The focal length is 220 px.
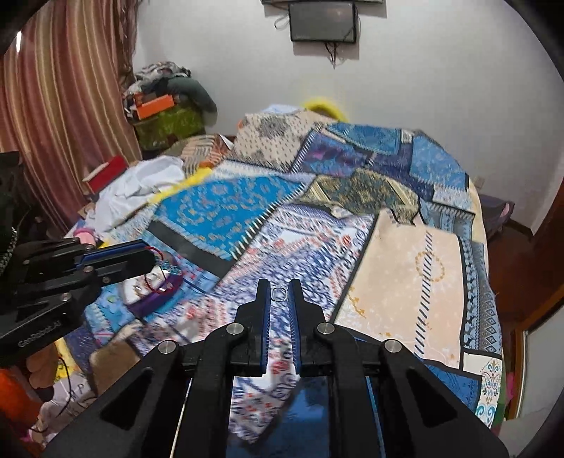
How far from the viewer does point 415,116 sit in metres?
1.00

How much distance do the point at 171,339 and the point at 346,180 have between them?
1.400 feet

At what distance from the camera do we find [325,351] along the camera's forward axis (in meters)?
0.07

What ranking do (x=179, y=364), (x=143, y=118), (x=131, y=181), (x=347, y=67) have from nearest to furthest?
(x=179, y=364) → (x=131, y=181) → (x=347, y=67) → (x=143, y=118)

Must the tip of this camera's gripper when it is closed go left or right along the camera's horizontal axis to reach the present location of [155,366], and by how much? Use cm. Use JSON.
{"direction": "left", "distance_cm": 4.0}

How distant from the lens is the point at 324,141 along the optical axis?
1.989 feet

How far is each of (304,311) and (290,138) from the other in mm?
602

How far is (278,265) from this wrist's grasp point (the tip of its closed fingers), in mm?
115

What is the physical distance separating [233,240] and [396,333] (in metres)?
0.26

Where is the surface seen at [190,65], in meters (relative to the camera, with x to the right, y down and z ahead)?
(-0.701, -1.390, 1.303)

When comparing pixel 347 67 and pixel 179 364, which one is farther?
pixel 347 67

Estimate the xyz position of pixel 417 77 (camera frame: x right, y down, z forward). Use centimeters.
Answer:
(83.9, -91.3, 81.9)

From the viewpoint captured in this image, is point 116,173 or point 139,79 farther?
point 139,79

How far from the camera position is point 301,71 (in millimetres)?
1117

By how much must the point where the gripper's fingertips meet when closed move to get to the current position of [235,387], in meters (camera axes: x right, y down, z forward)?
(-0.034, 0.092, 0.017)

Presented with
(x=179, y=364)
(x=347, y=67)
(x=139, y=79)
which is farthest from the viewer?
(x=139, y=79)

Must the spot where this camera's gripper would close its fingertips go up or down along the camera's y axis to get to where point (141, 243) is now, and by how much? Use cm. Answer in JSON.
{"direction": "up", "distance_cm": 2.9}

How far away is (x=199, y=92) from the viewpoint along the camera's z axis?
4.331ft

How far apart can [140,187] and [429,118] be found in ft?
5.23

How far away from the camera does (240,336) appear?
0.241 feet

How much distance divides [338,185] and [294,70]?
1.18 m

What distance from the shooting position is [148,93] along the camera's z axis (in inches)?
45.10

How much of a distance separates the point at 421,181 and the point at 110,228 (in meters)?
1.02

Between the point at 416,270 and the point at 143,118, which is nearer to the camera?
the point at 416,270

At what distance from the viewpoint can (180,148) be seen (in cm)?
109.1

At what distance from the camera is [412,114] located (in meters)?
1.00

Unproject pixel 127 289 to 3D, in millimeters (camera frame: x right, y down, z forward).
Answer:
(-205, 78, 245)
